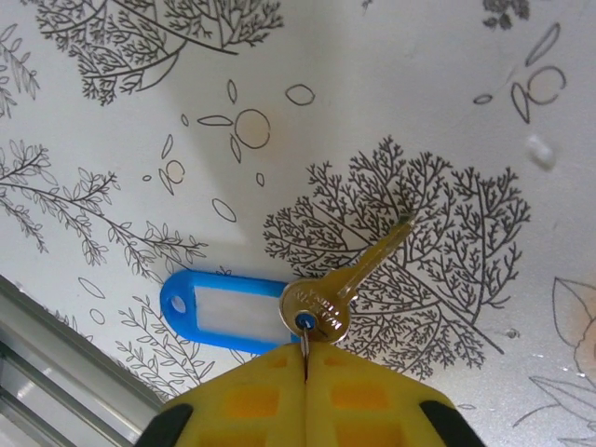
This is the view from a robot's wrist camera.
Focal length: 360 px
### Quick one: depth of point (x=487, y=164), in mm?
69 millimetres

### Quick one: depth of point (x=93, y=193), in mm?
107 millimetres

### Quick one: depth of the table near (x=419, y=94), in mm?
69 millimetres

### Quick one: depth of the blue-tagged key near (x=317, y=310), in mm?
88 millimetres

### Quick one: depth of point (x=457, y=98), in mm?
67 millimetres

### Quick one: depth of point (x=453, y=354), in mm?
84 millimetres

